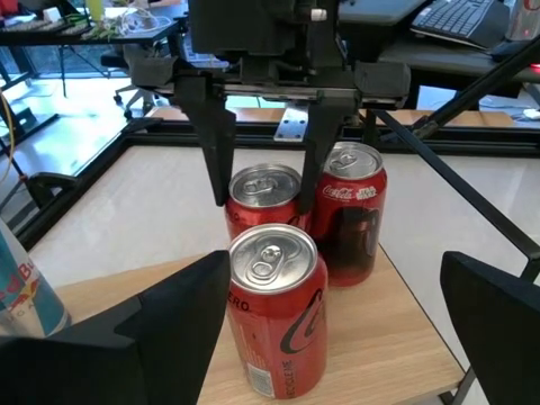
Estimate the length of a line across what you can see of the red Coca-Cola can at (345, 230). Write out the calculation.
True size ≈ 12.7 cm
Edge pixels: (337, 285), (358, 143)
Size in the image = √((358 − 337)² + (285 − 143)²) = 144 px
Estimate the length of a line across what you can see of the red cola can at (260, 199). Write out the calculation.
True size ≈ 5.2 cm
Edge pixels: (226, 204), (297, 194)
Size in the image = √((297 − 226)² + (204 − 194)²) = 72 px
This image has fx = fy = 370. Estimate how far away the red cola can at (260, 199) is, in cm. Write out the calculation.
Distance from the camera = focal length × true size ÷ size in the image = 370 × 5.2 ÷ 72 = 26.7 cm
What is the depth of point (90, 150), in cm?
251.5
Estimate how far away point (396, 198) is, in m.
0.517
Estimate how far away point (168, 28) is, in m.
1.822
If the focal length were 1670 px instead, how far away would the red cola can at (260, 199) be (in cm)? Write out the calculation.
Distance from the camera = focal length × true size ÷ size in the image = 1670 × 5.2 ÷ 72 = 120.6 cm
